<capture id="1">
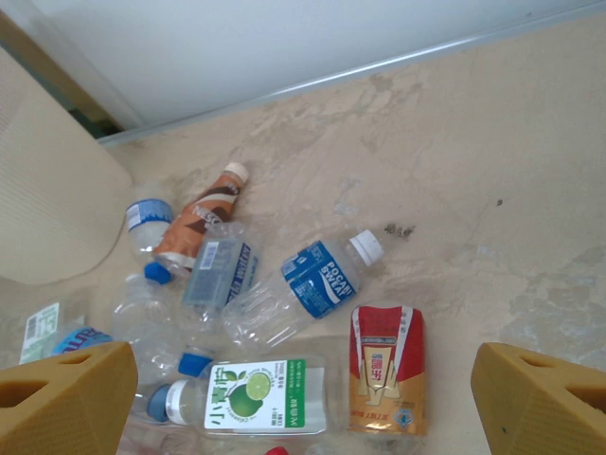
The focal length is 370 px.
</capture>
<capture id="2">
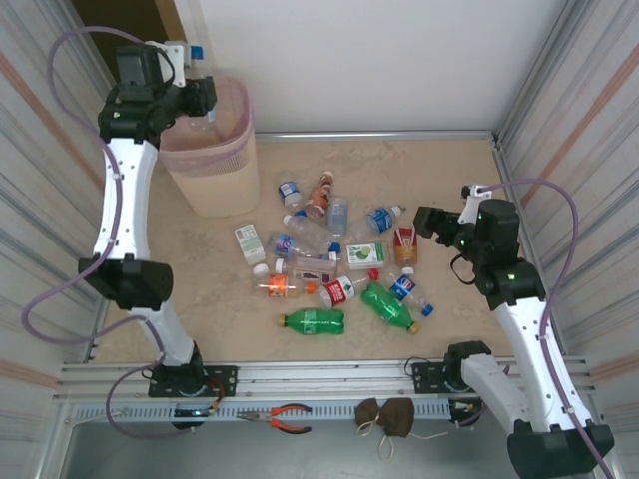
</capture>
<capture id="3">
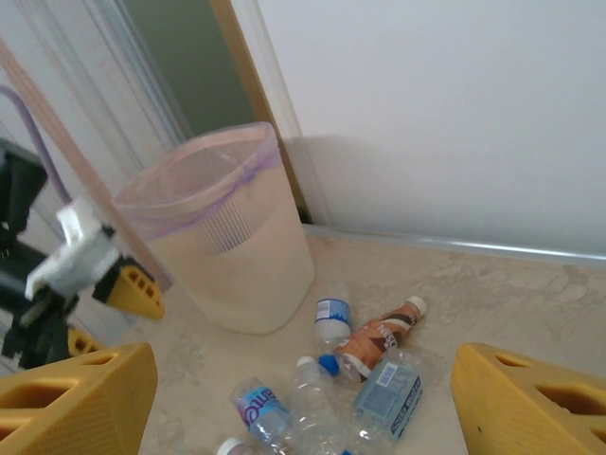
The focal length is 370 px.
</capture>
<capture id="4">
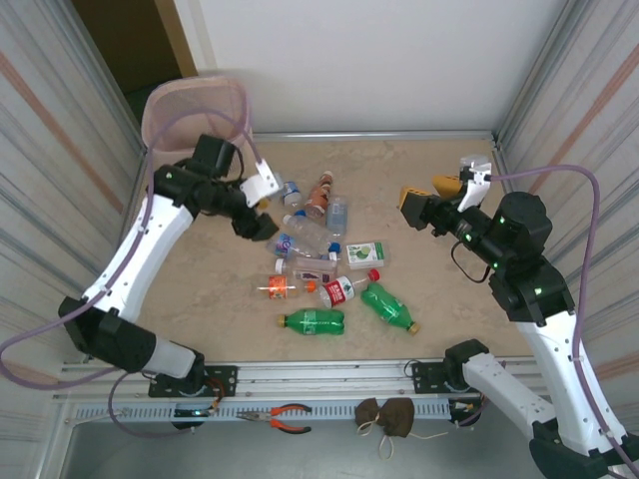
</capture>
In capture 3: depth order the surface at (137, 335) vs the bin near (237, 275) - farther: The surface at (137, 335)
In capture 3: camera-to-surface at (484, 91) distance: 58.5cm
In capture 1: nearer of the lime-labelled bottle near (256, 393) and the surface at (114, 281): The lime-labelled bottle near (256, 393)
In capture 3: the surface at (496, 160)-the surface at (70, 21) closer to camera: The surface at (496, 160)
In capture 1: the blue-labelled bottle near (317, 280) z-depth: 32.7cm
